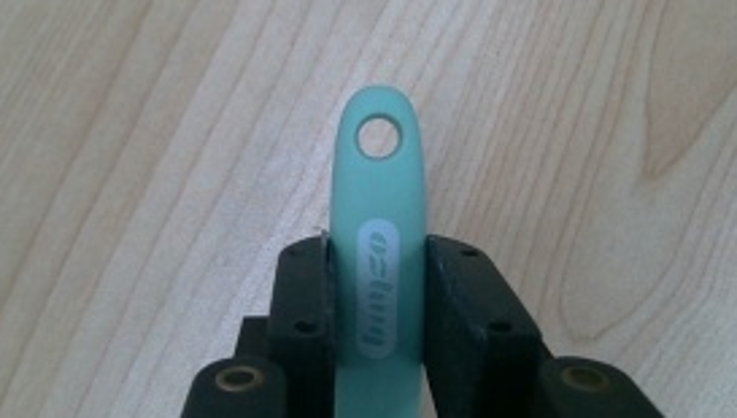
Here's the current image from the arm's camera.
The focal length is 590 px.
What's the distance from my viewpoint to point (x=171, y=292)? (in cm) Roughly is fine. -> Close to 15 cm.
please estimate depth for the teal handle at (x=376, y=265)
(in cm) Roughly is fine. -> I'd estimate 10 cm.
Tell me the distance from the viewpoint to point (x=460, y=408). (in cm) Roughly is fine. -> Estimated at 8 cm.
